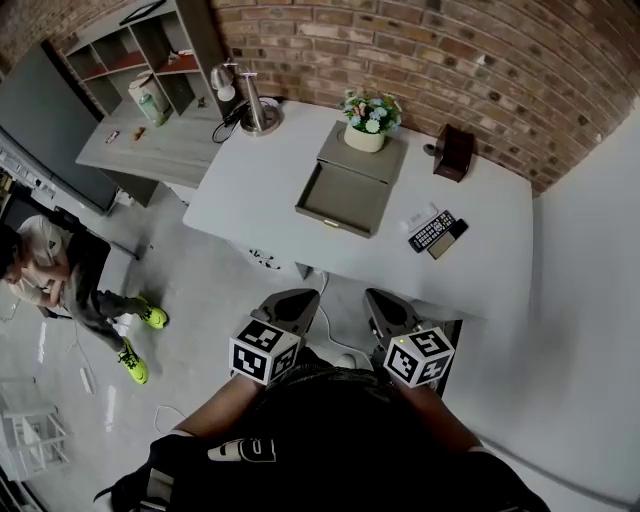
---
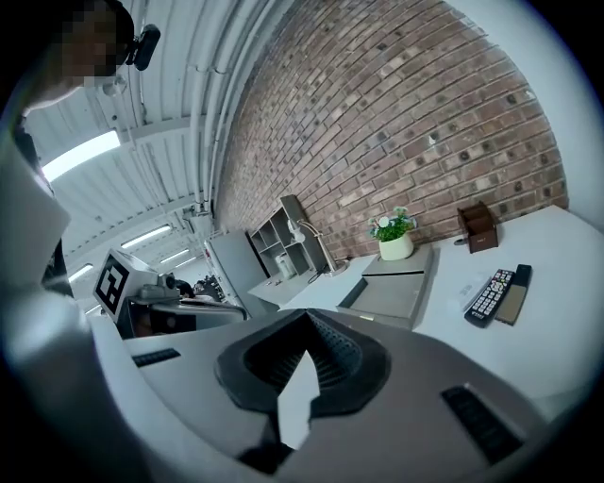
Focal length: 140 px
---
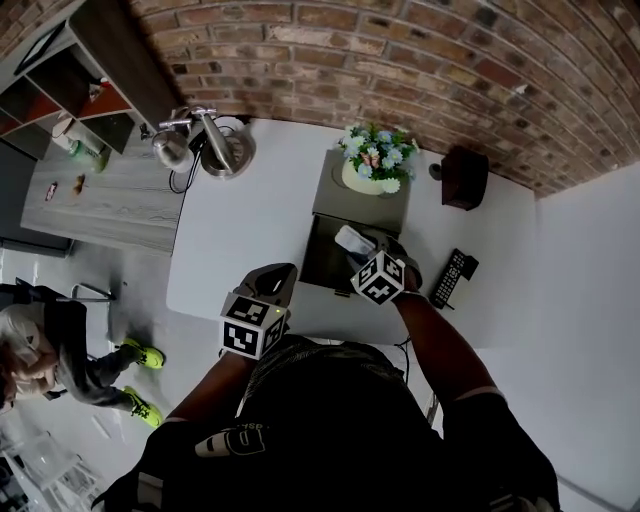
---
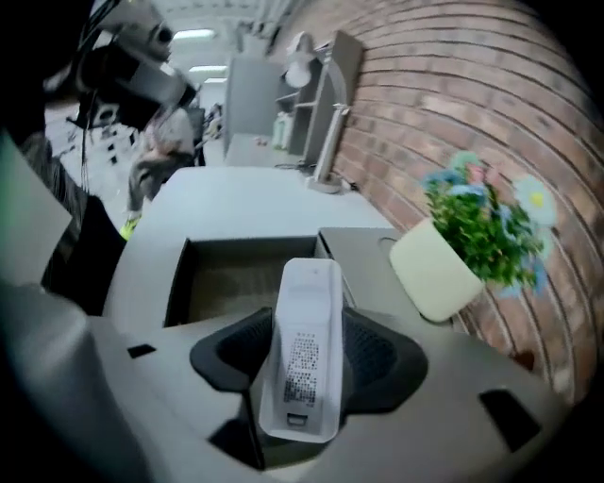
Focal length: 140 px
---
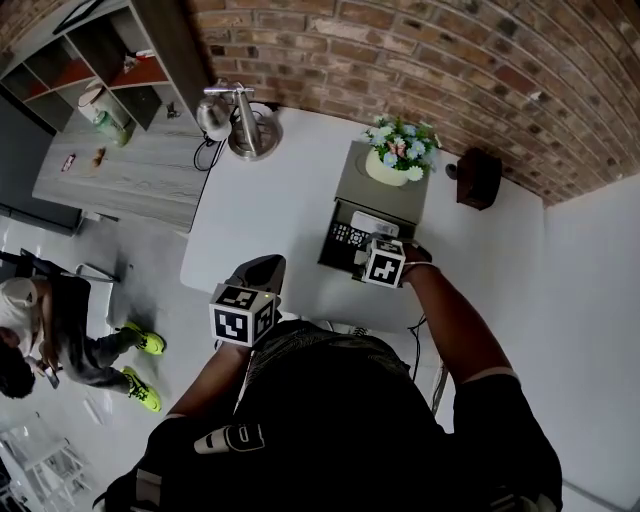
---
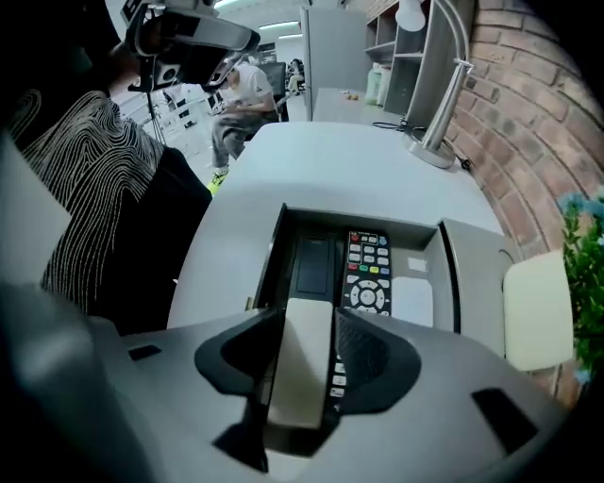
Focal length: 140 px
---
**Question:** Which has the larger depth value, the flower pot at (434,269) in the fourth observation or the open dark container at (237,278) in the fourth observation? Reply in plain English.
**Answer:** Comparing how far the flower pot at (434,269) in the fourth observation and the open dark container at (237,278) in the fourth observation are from the camera, the farther is the open dark container.

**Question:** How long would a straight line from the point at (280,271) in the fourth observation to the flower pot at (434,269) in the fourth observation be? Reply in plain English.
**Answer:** The real-world distance between the point at (280,271) in the fourth observation and the flower pot at (434,269) in the fourth observation is approximately 7.5 inches.

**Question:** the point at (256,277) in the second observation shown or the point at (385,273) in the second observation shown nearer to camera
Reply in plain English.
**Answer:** Between the point at (256,277) in the second observation shown and the point at (385,273) in the second observation shown, the one closer to the camera is the point at (385,273) in the second observation shown.

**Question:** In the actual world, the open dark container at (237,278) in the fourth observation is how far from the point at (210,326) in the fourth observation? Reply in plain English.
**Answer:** The distance from the open dark container at (237,278) in the fourth observation to the point at (210,326) in the fourth observation is 2.7 inches.

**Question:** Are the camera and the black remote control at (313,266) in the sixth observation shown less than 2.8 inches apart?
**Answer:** no

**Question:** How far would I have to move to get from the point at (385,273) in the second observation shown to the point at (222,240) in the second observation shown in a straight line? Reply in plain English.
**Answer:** The point at (222,240) in the second observation shown lies at a distance from the point at (385,273) in the second observation shown of about 77.2 inches.

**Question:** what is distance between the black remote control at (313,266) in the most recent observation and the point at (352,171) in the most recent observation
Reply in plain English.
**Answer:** The actual distance between the black remote control at (313,266) in the most recent observation and the point at (352,171) in the most recent observation is close to 7.7 inches.

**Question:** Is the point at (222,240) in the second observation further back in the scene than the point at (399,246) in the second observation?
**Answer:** yes

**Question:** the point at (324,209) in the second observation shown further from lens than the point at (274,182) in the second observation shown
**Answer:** no

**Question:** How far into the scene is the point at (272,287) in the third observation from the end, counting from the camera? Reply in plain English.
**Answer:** The camera's distance to the point at (272,287) in the third observation from the end comes out to 6.9 inches.

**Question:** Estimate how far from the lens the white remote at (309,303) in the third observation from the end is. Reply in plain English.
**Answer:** The range from the camera to the white remote at (309,303) in the third observation from the end is 3.8 inches.

